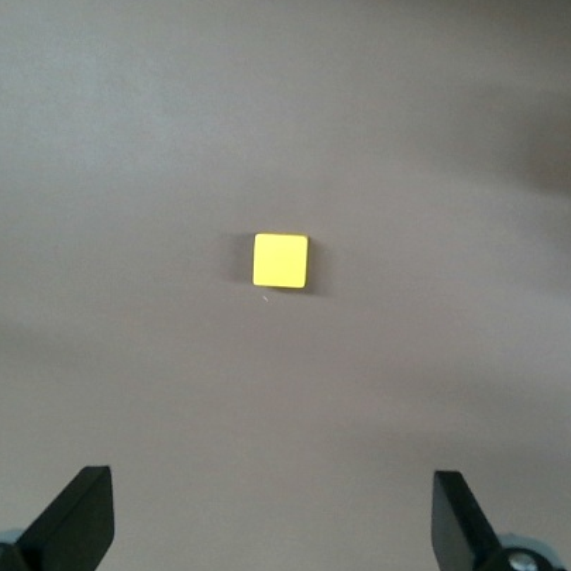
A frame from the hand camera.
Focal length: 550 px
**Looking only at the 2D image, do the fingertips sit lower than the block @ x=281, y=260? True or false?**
True

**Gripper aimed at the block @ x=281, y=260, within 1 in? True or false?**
False

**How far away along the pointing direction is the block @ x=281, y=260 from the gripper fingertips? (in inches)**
14

